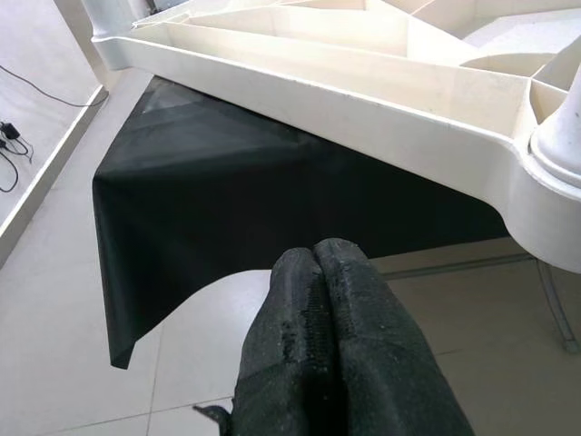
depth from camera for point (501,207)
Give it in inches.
7.0
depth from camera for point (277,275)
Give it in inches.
3.3
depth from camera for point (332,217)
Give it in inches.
12.0
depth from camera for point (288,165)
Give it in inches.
10.9
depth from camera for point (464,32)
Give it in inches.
12.5
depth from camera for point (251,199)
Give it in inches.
11.8
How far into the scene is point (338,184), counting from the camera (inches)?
11.2
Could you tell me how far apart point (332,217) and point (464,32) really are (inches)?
7.7
